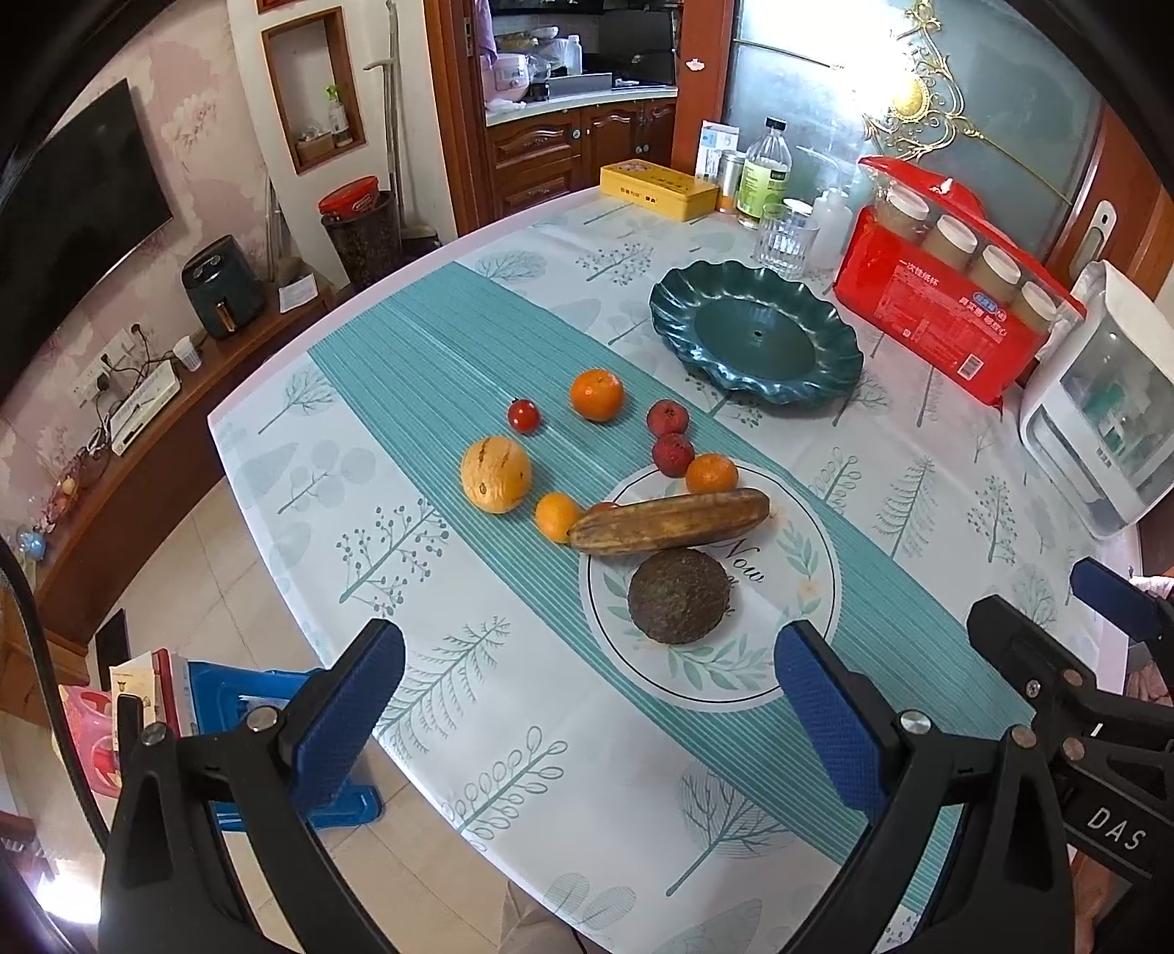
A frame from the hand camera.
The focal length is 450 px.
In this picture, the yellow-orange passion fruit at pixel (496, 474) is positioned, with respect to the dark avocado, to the left.
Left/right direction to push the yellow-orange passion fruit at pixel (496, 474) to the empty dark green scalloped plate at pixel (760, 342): right.
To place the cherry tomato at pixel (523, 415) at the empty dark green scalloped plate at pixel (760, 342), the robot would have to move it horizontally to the right in the image.
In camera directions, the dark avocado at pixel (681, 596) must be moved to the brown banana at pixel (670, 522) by 0.1 inches to the left, 1.6 inches up and 1.0 inches forward.
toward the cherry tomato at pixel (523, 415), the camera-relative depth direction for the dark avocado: farther
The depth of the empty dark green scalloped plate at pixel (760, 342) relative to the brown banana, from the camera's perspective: farther.
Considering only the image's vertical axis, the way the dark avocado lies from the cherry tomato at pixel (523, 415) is down.
